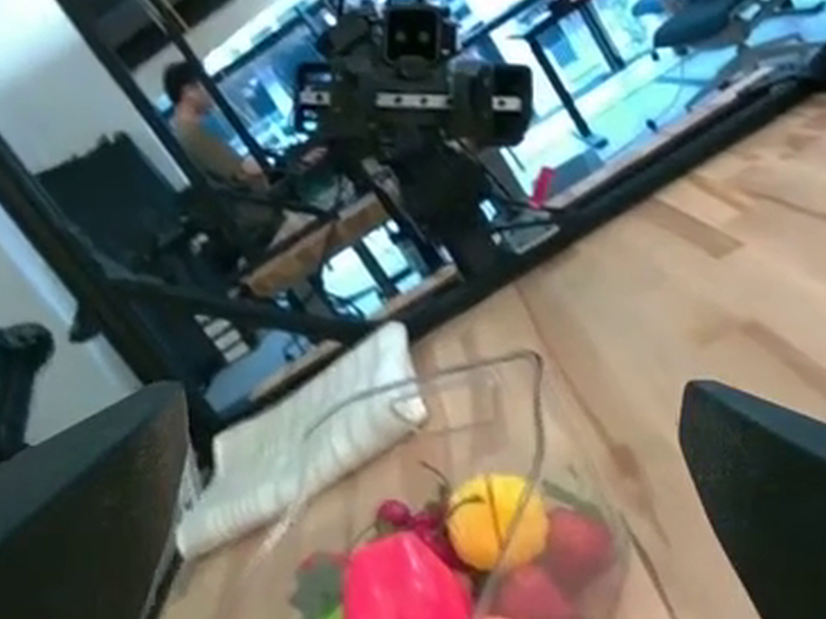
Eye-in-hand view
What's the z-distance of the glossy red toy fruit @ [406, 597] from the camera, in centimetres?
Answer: 31.0
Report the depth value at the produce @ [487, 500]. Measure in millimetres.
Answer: 348
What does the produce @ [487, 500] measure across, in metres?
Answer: 0.047
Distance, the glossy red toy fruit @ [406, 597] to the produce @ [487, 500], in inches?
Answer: 2.5
